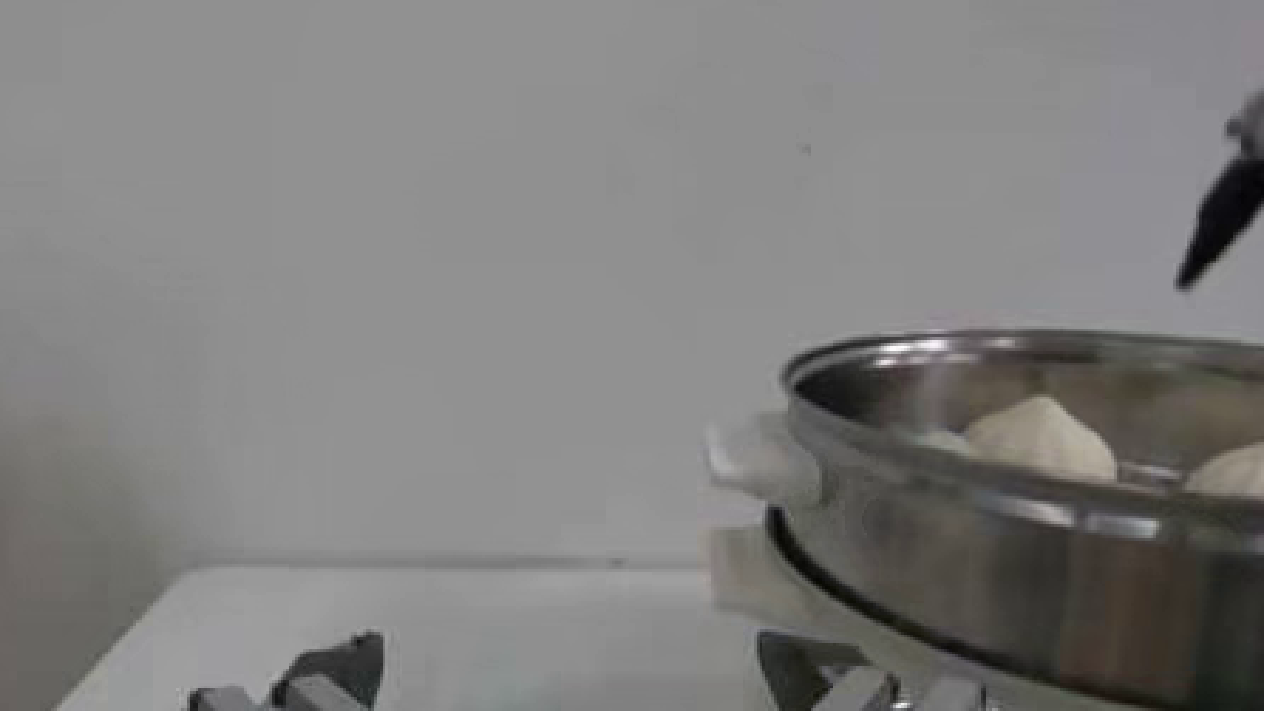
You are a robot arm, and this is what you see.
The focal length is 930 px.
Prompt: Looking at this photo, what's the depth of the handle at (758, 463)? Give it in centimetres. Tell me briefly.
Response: Maybe 39.3 centimetres.

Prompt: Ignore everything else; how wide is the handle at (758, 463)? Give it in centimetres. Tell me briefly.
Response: Roughly 4.6 centimetres.

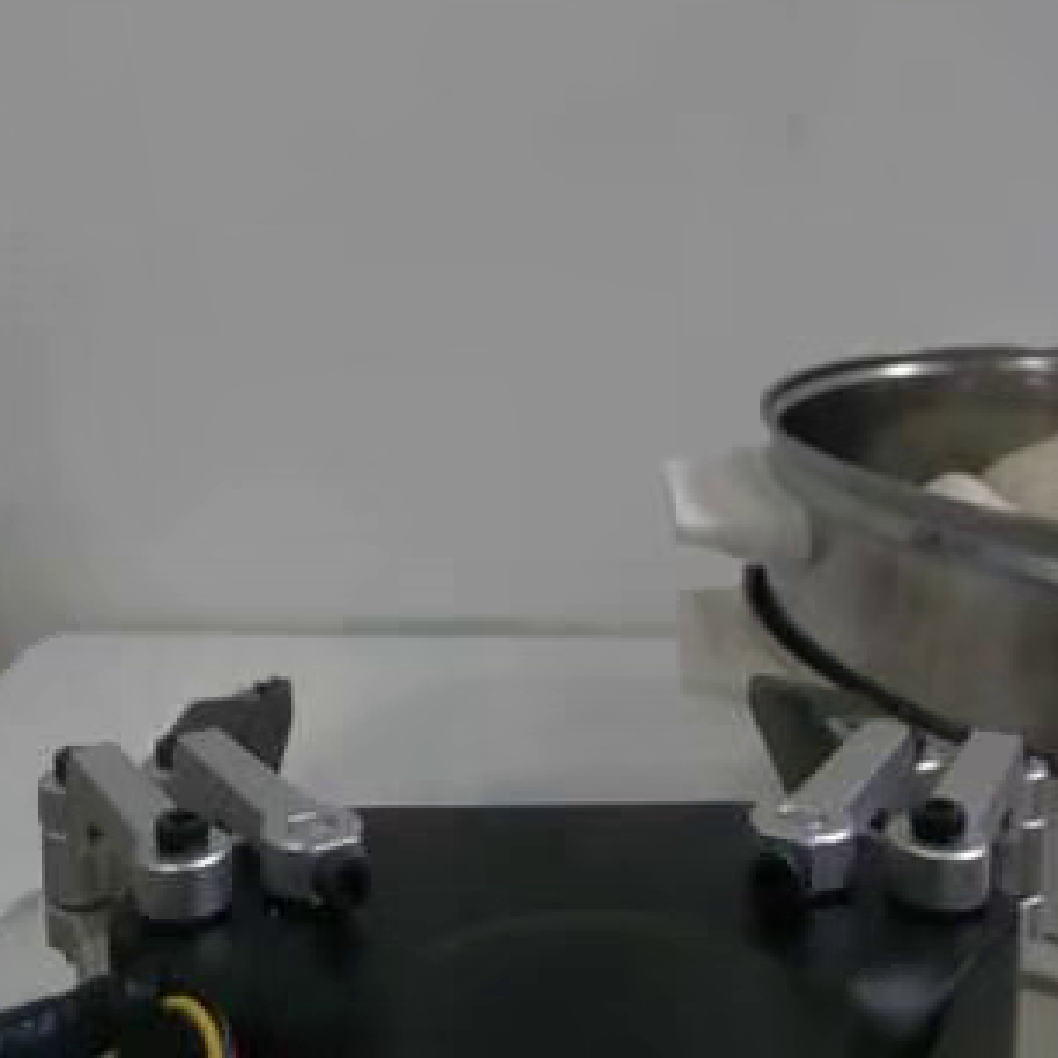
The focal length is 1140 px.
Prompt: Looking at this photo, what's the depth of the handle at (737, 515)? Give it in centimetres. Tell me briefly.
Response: Maybe 39.3 centimetres.

